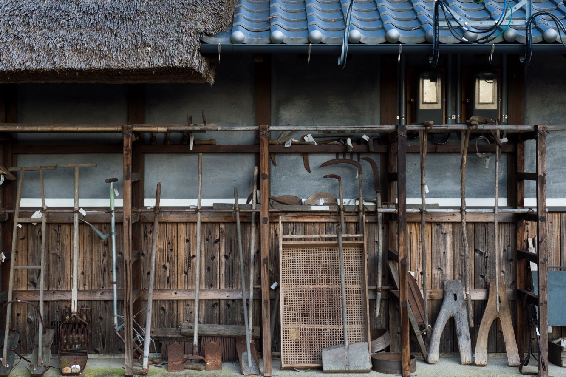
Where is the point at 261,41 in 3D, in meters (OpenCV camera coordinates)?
(-0.18, -1.25, 4.48)

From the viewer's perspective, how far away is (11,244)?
5.16 m

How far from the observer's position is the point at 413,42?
14.9ft

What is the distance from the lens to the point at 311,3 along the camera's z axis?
5011 millimetres

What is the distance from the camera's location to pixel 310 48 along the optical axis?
4476 mm

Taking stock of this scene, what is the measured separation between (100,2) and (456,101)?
3.57 m

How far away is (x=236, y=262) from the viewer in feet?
17.3

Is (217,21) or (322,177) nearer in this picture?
(217,21)

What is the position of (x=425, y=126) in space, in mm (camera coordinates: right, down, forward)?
(1291, -569, 4827)

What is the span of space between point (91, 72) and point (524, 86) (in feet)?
13.8

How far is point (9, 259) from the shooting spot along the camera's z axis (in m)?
5.11

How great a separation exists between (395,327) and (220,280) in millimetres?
1817

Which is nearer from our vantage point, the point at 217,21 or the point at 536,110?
the point at 217,21

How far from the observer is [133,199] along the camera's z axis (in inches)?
204

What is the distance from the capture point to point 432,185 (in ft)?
17.8

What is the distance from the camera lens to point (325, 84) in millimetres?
5368

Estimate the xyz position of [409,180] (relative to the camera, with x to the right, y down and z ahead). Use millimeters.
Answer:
(1286, -83, 5407)

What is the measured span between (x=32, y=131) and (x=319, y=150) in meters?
2.72

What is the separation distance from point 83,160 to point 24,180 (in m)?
0.63

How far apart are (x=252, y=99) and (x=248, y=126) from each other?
0.39 meters
